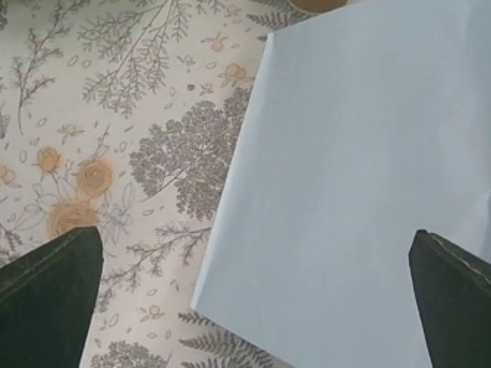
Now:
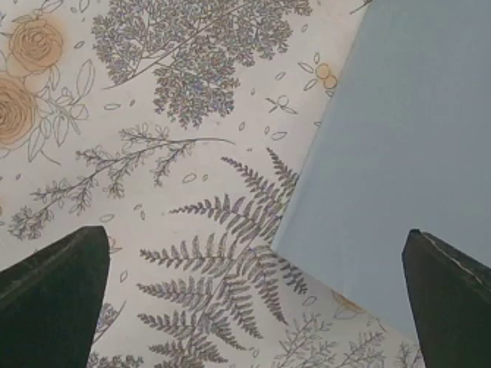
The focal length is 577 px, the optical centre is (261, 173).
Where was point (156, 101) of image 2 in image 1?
[178, 205]
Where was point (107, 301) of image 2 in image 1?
[158, 353]
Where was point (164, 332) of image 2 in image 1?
out of view
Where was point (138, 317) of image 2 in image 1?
[181, 364]
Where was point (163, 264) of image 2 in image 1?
[196, 323]
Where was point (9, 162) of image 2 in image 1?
hidden
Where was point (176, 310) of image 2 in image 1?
[209, 357]
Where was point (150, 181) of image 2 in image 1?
[180, 262]
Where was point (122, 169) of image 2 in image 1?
[159, 255]
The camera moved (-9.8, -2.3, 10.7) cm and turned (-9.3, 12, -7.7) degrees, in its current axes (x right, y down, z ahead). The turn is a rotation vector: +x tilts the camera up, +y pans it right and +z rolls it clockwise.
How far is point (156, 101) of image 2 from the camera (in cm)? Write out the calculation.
Same point in image 1: (178, 205)
Lens distortion: small
Without the rotation = (178, 205) rotated by (9.3, -12, 7.7) degrees = (51, 90)
Shift in x = 51 - 156 = -105 px
Pixels from centre = 51 - 261 = -210 px
Depth = (focal length * move right - pixels from centre * move ahead) / shift = (577 * (-9.8) - (-210) * 10.7) / (-105) = (-5654.6 - (-2247)) / (-105) = -3407.6 / (-105) = 32.5 cm
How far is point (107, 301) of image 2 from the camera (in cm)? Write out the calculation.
Same point in image 1: (158, 353)
Lens distortion: small
Without the rotation = (158, 353) rotated by (9.3, -12, 7.7) degrees = (15, 239)
Shift in x = 15 - 107 = -92 px
Pixels from centre = 15 - 261 = -246 px
Depth = (focal length * move right - pixels from centre * move ahead) / shift = (577 * (-9.8) - (-246) * 10.7) / (-92) = (-5654.6 - (-2632.2)) / (-92) = -3022.4 / (-92) = 32.9 cm
